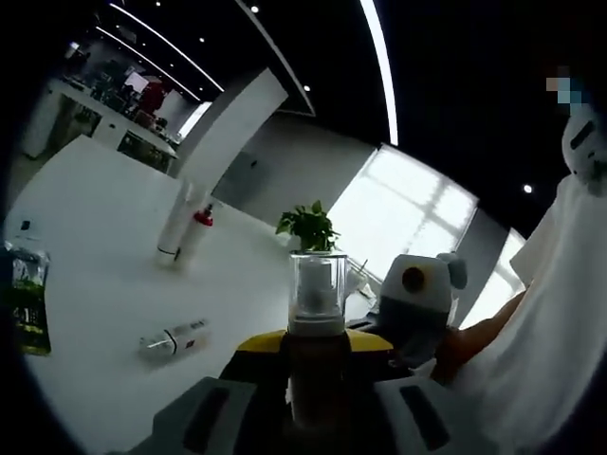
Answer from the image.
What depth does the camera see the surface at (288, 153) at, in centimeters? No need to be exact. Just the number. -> 315
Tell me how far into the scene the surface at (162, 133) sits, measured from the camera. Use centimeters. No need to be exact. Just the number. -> 303
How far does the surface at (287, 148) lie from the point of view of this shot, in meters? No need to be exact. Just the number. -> 3.18
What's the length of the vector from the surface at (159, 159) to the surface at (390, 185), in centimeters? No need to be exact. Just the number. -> 410
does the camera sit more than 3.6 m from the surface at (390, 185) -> no
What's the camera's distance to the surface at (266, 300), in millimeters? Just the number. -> 493
